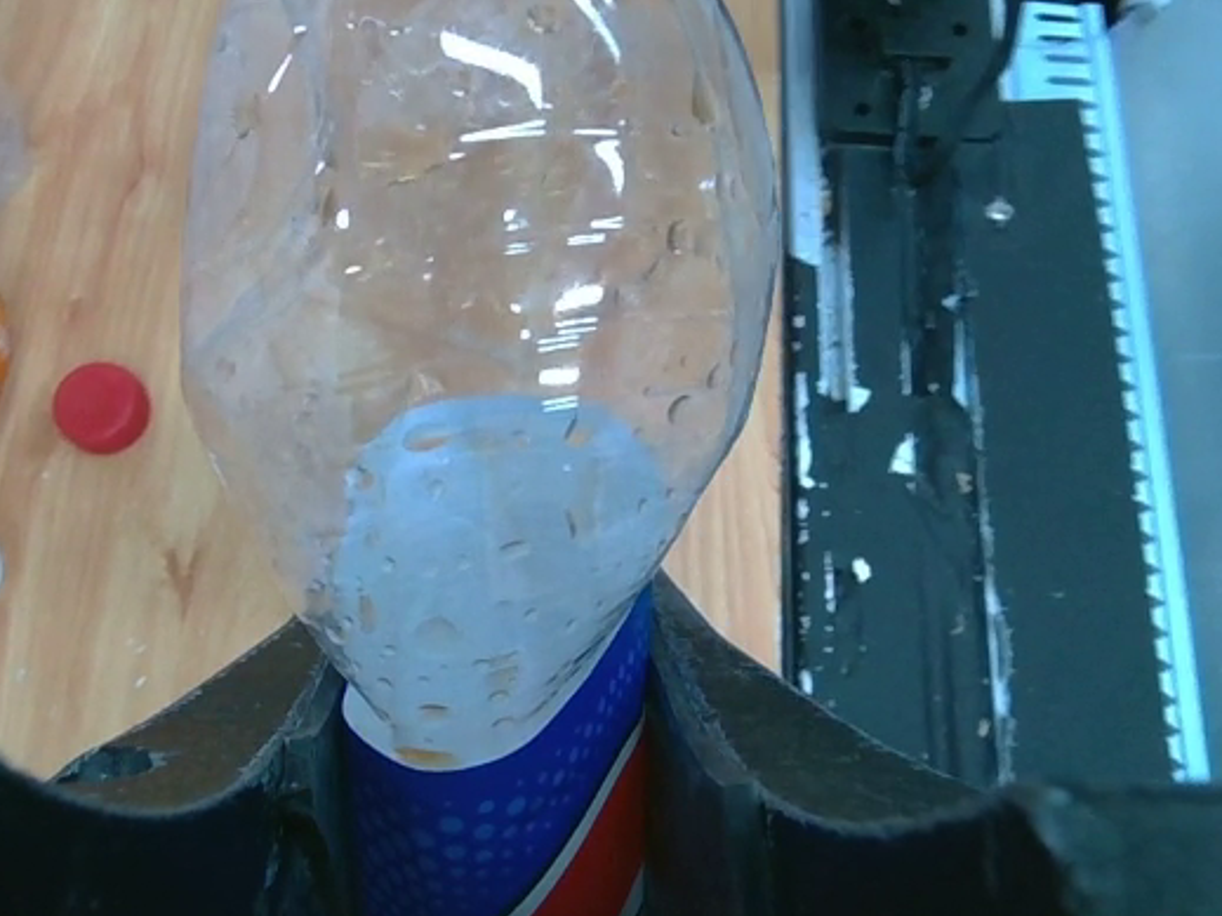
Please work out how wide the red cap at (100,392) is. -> 0.03 m
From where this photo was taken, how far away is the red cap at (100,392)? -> 0.36 m
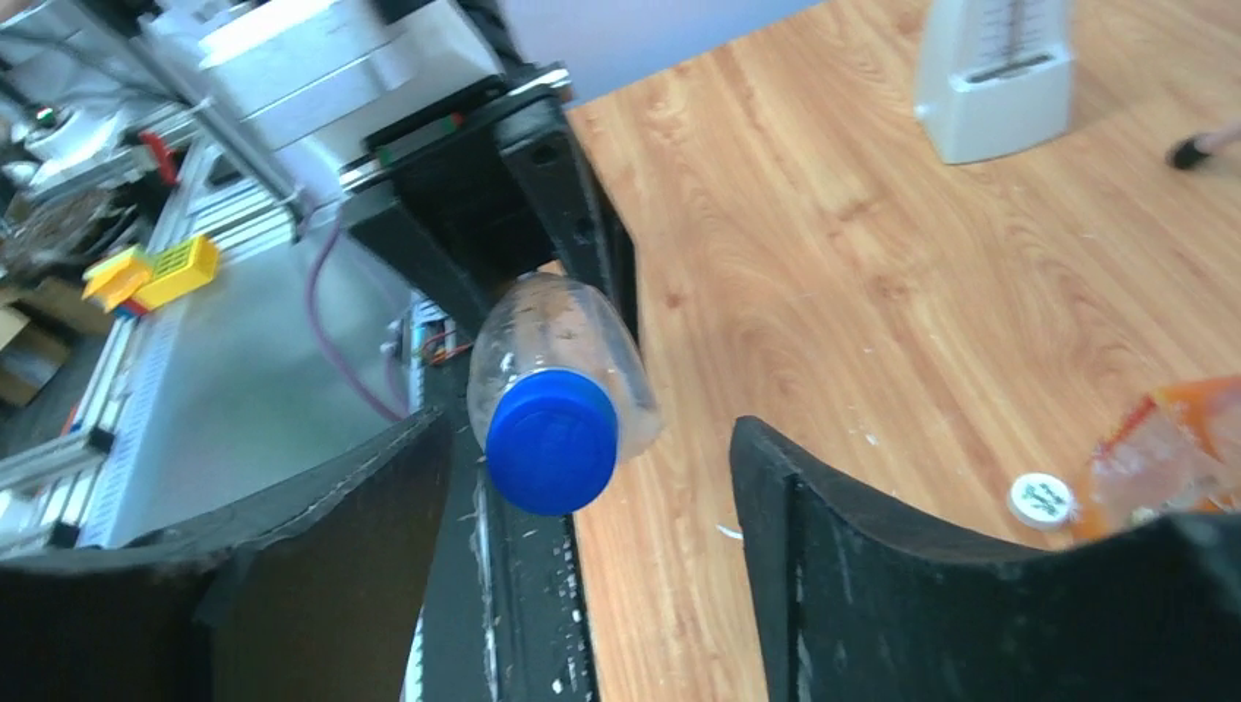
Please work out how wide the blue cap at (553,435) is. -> 0.03 m
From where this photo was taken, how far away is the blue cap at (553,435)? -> 0.13 m
